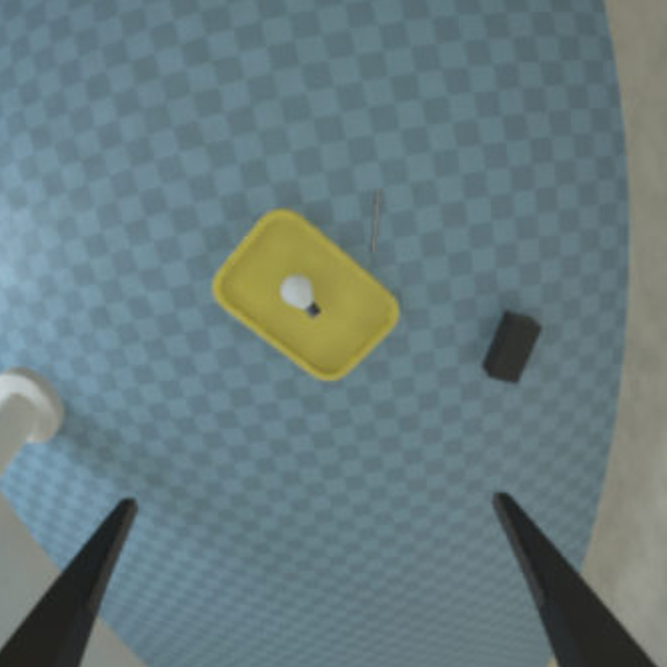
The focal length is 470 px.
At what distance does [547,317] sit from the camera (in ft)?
1.393

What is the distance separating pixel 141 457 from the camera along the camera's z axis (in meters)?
0.475

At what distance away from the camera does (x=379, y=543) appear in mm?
543

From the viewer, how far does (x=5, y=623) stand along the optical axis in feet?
1.500

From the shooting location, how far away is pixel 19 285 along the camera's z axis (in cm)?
38.8

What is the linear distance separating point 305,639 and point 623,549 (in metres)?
0.671

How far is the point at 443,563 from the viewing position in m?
0.569

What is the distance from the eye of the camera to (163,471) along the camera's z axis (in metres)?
0.484

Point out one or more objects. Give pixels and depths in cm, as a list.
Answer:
- tray (331, 281): 39.9 cm
- block (511, 347): 40.9 cm
- bulb (299, 295): 37.6 cm

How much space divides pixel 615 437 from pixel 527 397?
0.524 meters

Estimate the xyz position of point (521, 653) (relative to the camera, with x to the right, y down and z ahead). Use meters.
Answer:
(0.371, 0.619, 0.721)

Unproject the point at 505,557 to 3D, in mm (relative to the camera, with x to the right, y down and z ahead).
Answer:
(240, 309, 574)

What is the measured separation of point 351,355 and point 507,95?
26.7 centimetres

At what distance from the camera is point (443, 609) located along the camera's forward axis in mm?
621
